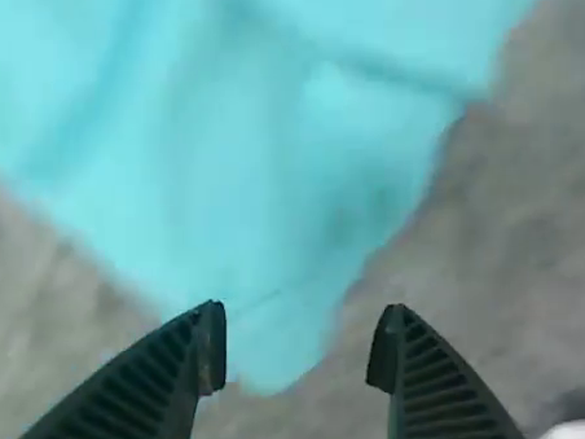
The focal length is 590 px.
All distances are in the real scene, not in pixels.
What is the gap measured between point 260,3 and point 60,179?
0.082 m

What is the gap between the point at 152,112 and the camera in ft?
0.582

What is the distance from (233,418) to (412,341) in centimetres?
12.0

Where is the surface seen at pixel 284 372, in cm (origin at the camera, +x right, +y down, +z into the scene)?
(-0.3, 5.6, 21.6)

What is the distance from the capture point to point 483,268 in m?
0.213

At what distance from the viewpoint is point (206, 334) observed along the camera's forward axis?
4.70 inches

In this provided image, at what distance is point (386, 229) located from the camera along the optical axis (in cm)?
20.3

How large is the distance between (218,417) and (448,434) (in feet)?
0.468

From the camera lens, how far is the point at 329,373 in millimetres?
219

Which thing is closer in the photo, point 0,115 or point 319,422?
point 0,115

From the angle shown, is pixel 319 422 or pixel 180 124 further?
pixel 319 422

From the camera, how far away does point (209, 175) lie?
0.615 ft

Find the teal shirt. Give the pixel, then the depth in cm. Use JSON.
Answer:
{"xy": [236, 110], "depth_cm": 18.2}

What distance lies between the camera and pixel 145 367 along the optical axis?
0.107m

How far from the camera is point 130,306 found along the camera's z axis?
0.651 feet

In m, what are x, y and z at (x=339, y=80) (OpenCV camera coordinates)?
(0.015, -0.043, 0.184)

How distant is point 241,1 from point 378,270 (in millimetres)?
100
